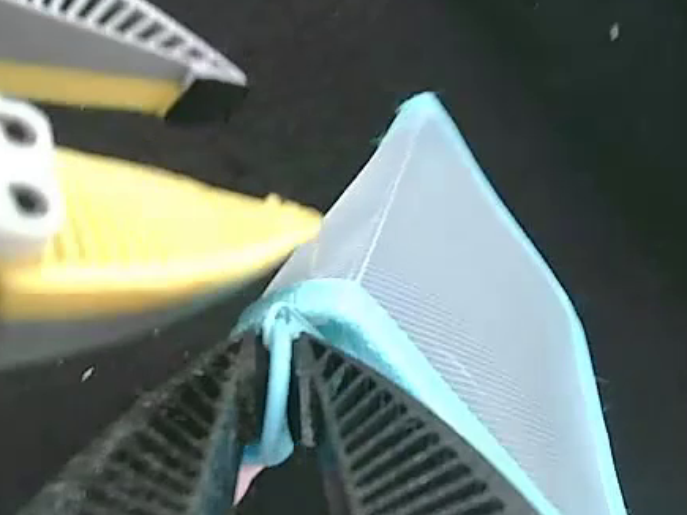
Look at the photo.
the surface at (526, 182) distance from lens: 36.3 centimetres.
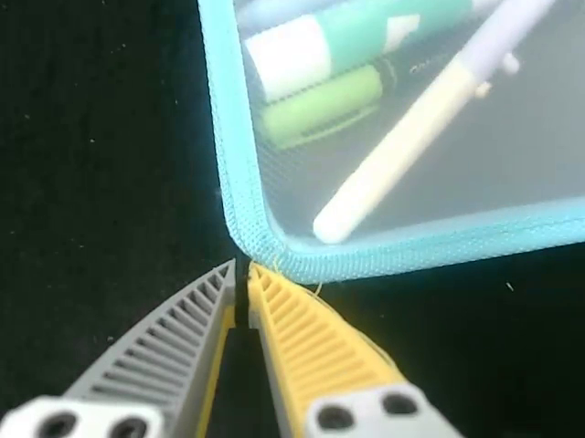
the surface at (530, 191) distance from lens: 14.9 centimetres.
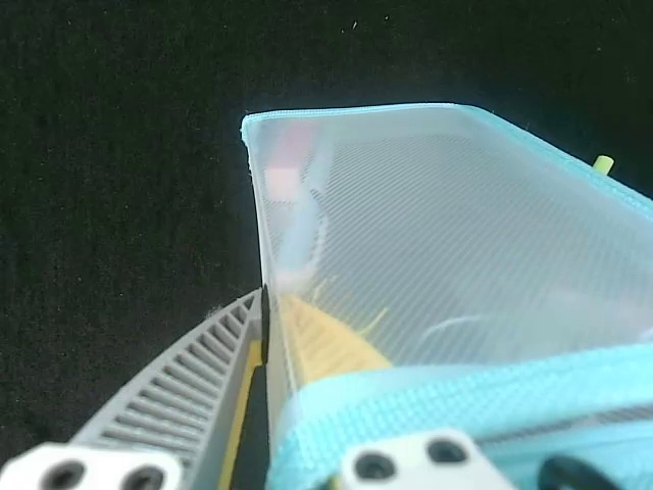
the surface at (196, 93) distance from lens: 22.8 centimetres.
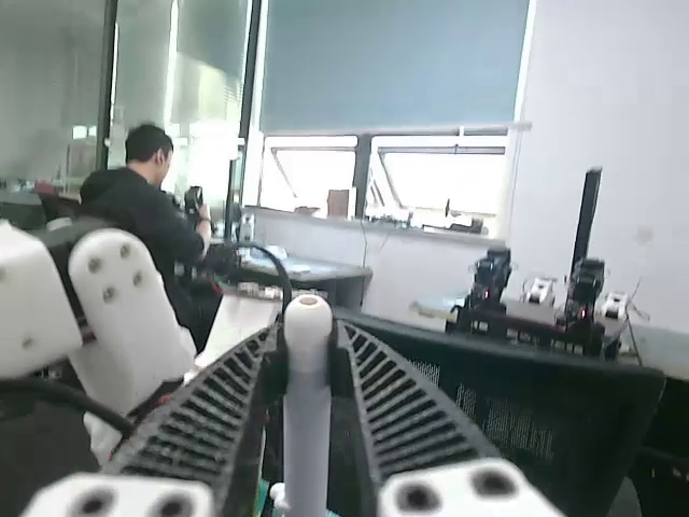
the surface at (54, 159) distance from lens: 273.2 centimetres.
